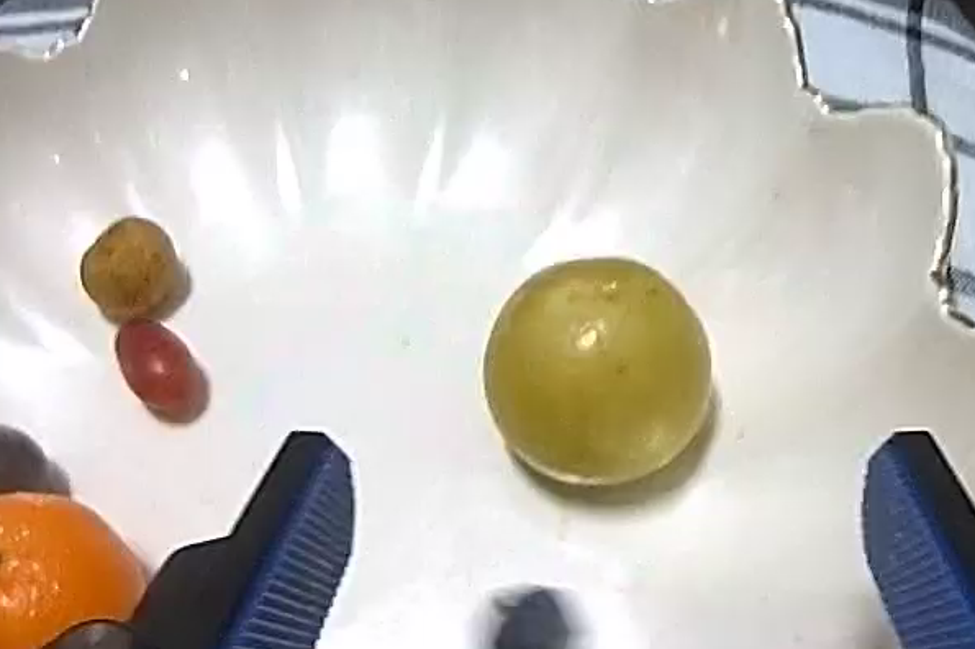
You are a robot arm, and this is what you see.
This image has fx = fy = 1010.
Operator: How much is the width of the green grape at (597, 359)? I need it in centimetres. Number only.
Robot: 4.6
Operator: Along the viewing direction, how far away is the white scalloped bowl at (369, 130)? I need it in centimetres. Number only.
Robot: 28.0
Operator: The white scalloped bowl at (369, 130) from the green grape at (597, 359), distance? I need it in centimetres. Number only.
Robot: 11.8
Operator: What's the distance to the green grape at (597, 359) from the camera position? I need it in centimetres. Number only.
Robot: 19.3
